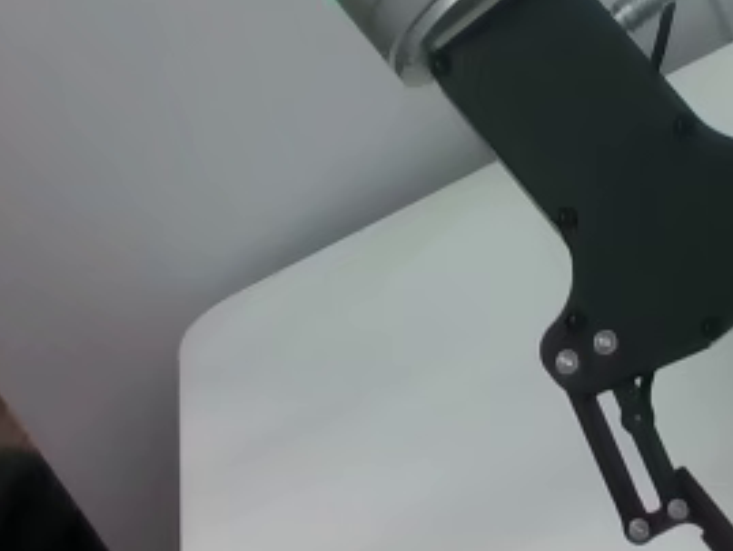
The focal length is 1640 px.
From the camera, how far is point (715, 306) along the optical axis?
384 millimetres

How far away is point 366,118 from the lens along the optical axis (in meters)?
0.78

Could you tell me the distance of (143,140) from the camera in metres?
0.77

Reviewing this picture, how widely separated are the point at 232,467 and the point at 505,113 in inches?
12.38

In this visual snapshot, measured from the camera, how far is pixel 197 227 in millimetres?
795

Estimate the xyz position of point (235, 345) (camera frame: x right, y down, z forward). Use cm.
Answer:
(-5.8, 3.1, 74.9)

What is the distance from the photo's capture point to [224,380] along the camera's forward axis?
72.8cm

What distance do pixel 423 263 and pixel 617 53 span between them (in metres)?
0.35

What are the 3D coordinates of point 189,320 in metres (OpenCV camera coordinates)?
(-0.085, 0.021, 0.813)

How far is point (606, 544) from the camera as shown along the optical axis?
1.699 feet

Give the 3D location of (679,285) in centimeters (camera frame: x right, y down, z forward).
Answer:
(7.3, 0.2, 38.4)

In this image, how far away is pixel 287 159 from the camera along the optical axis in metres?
0.79

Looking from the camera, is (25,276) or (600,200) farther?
(25,276)

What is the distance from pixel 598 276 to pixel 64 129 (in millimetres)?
428

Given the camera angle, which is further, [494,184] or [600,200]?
[494,184]

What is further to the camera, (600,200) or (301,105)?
(301,105)

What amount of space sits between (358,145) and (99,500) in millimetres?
224

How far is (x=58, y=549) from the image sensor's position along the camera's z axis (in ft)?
4.64

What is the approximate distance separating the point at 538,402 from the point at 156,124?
0.852 ft

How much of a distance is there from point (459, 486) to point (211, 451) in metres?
0.14

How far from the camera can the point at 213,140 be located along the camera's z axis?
776mm
